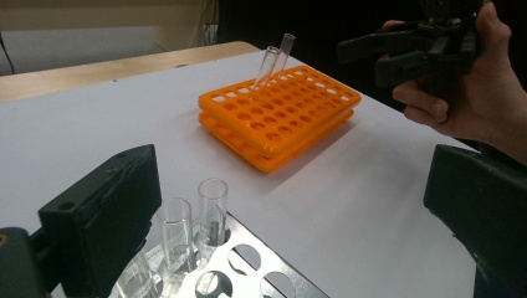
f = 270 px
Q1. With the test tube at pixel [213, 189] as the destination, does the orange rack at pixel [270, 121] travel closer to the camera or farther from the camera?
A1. Closer.

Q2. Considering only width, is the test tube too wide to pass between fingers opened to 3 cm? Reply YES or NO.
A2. NO.

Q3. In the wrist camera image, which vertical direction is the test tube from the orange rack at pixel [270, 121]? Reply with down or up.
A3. Down.

